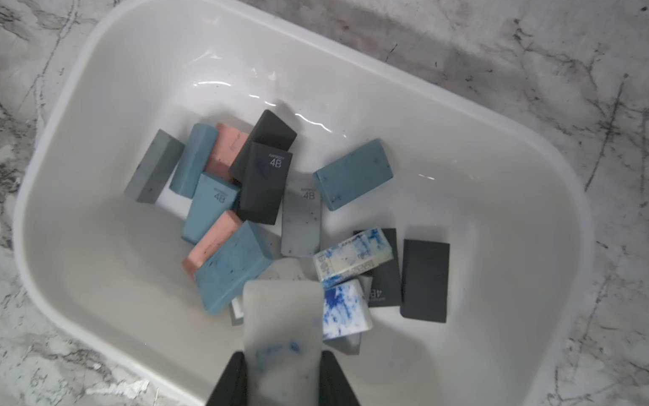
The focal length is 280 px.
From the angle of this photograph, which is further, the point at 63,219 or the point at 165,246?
the point at 165,246

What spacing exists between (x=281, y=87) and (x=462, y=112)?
0.102m

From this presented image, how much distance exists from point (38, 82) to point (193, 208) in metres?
0.163

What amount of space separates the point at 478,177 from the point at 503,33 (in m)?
0.107

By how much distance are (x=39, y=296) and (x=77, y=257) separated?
0.081 ft

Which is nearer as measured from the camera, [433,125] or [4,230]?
[433,125]

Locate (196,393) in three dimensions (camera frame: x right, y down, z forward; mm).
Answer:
(-57, 78, 117)

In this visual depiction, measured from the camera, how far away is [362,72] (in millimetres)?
139

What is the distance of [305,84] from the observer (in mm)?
168

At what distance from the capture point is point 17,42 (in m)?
0.190

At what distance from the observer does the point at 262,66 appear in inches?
6.58

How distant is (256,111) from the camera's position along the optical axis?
186 mm

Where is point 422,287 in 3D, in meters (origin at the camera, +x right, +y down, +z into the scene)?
(0.059, 0.048, 0.184)

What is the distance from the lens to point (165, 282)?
0.177m

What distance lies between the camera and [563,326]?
0.131 metres

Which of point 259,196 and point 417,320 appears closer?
point 259,196

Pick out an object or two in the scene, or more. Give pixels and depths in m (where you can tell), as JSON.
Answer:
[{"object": "box", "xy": [100, 279], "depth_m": 0.142}, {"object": "white eraser", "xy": [280, 315]}]

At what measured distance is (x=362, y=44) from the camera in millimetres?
208
